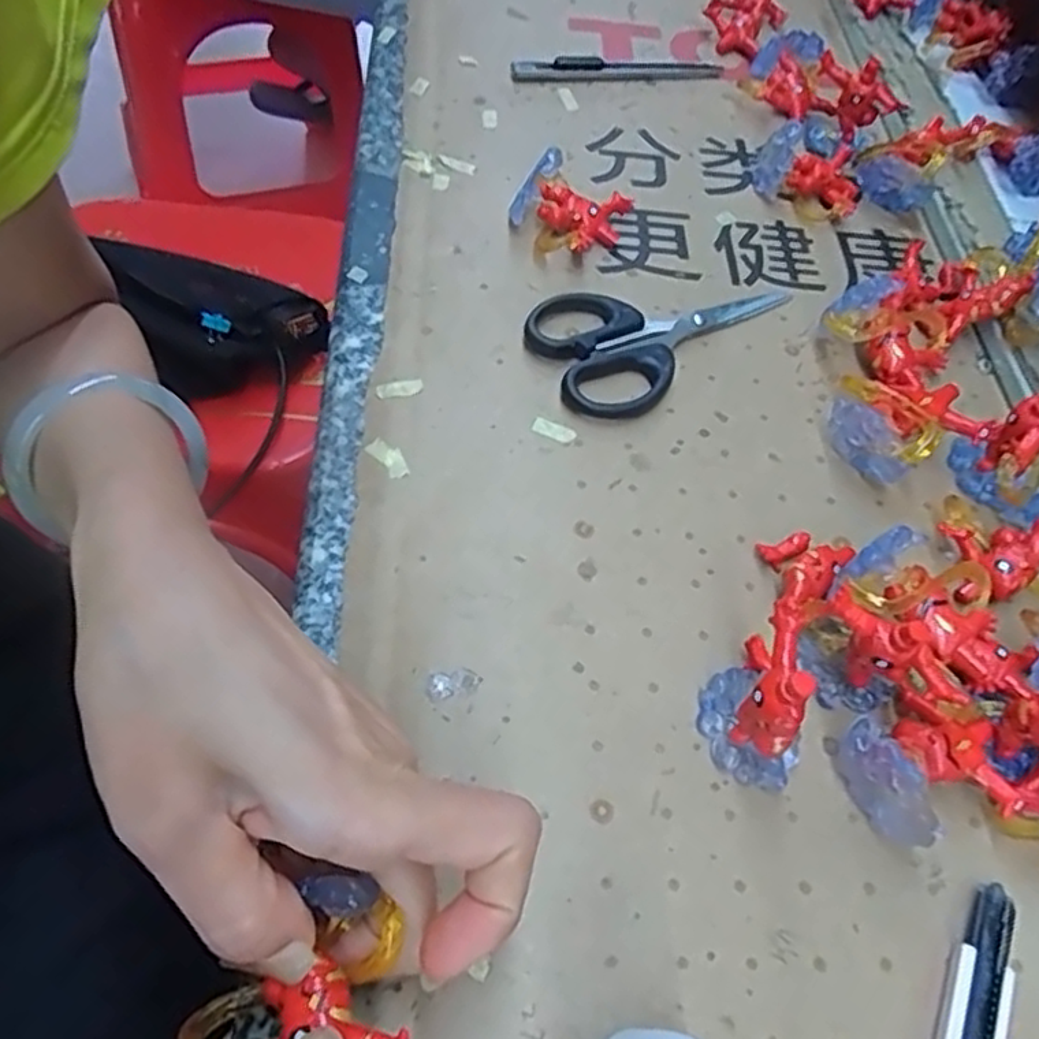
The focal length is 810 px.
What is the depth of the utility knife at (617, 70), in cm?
46.0
